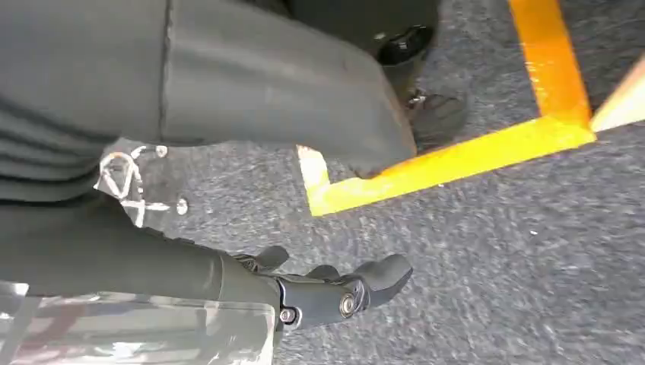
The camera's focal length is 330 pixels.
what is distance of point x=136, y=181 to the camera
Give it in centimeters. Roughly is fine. about 106 cm
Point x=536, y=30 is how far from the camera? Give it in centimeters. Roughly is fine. about 51 cm
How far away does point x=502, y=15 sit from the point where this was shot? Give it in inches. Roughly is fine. about 21 in
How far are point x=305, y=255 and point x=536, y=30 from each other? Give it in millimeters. about 602 mm
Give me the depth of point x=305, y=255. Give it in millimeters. about 750 mm
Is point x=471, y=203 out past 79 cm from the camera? no
